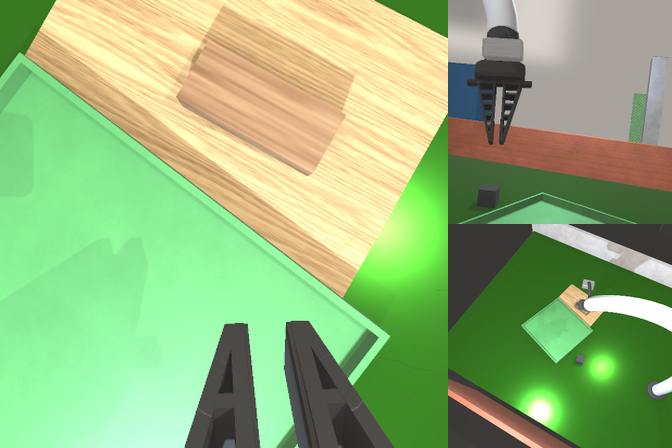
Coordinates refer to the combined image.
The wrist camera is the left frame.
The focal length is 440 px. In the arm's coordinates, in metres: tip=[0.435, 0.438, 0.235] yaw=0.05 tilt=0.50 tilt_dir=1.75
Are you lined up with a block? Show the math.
Block: pixel (260, 108)
Where the gripper would land: (258, 260)
Gap right in the picture ≈ 0.004 m
Gap up in the picture ≈ 0.090 m
Picture right, in the arm's axes = (cos(yaw), sin(yaw)) = (cos(0.05), sin(0.05)) = (0.999, 0.050)
Picture up, in the arm's axes = (-sin(yaw), cos(yaw)) = (-0.050, 0.999)
Move = gap right × picture right + gap up × picture up = 0.004 × (0.999, 0.050) + 0.090 × (-0.050, 0.999) = (-0.001, 0.090) m
New position = tip + move = (0.435, 0.438) + (-0.001, 0.090) = (0.434, 0.528) m
Length of the move = √((-0.001)² + 0.090²) = 0.090 m
Lined up (within 0.02 m)? 0.090 ≥ 0.02, so no
